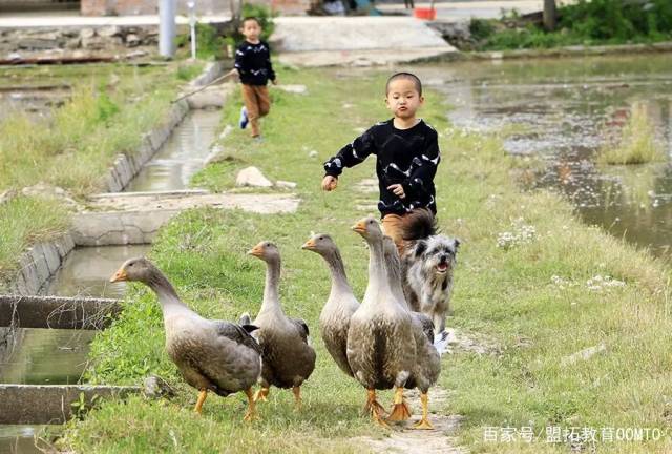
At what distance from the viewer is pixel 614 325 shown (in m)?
16.8

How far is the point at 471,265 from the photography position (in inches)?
841

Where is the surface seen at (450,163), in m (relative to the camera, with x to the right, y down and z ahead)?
(1.45, -0.80, 31.89)

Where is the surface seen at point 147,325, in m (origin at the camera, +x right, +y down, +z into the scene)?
(-1.21, 0.63, 16.33)

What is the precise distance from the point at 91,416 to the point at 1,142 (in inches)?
732

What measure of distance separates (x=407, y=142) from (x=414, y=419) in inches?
122

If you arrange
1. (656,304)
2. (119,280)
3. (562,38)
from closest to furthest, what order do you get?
(119,280), (656,304), (562,38)

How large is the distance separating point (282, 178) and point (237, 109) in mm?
11436

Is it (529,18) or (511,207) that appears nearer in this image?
(511,207)

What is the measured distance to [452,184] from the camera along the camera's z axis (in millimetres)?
28595

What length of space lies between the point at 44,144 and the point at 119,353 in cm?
1603

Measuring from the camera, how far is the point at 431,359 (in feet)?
43.9

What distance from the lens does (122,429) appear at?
477 inches

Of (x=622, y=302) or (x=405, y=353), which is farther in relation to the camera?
(x=622, y=302)

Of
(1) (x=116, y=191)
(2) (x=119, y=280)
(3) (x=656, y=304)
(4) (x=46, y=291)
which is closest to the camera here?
(2) (x=119, y=280)

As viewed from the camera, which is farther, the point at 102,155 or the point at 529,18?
the point at 529,18

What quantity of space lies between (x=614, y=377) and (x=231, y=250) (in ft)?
22.7

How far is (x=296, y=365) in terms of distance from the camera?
13.5 metres

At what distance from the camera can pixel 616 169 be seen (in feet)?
109

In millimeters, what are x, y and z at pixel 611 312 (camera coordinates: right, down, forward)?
(1878, 583, 17274)

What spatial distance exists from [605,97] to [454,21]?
19907 mm

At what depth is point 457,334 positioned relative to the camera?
17290 mm

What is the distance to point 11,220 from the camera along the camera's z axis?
2232 centimetres
